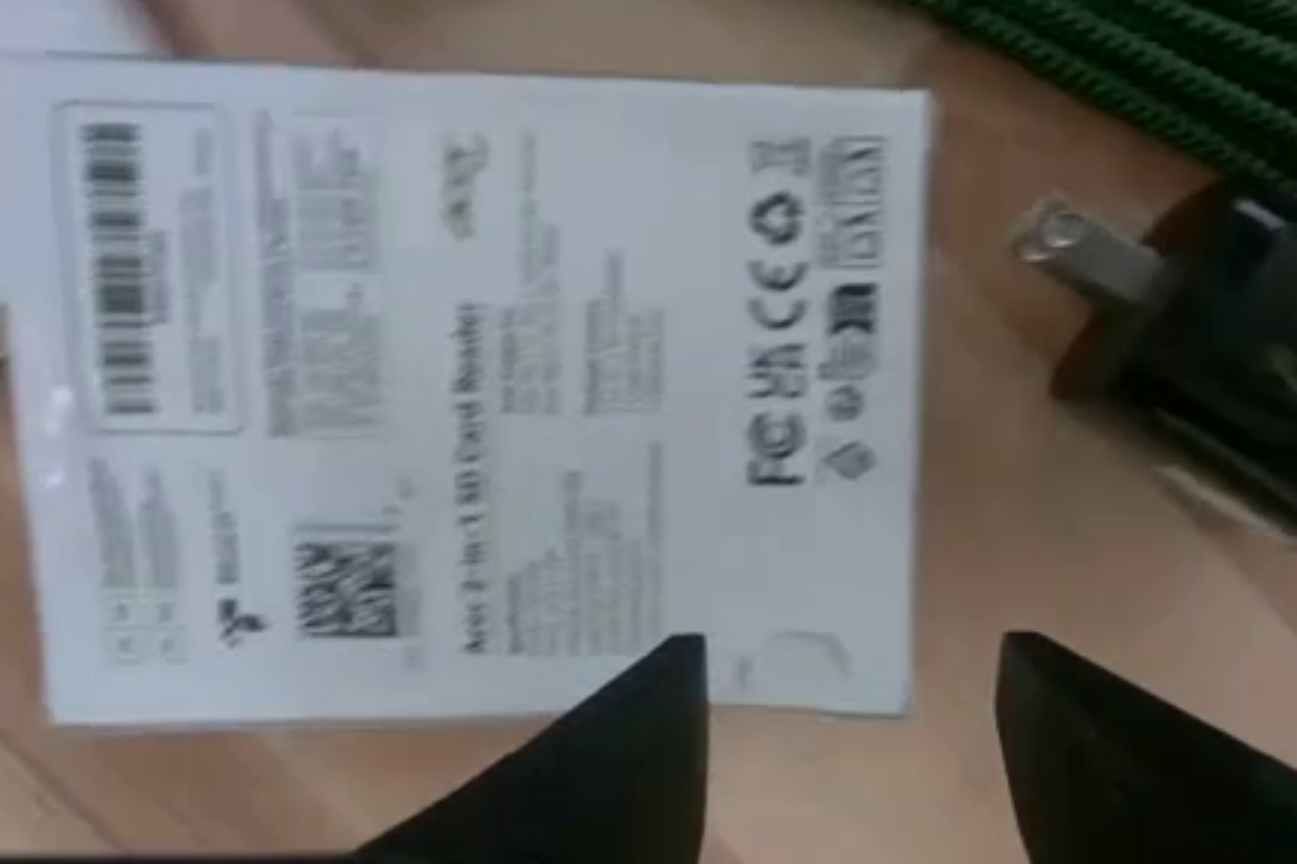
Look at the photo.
Could you tell me whether the white packet would fit into a gap 20 cm wide? Yes or no?
=> yes
What is the true 3D distance from the white packet at column 470, row 380 to the black plug block at column 1277, row 380? Tell me briefly.
=> Close to 9.8 cm.
Tell me how far into the scene the white packet sits, measured from the camera. Tell me briefly.
=> Looks like 12.5 cm.
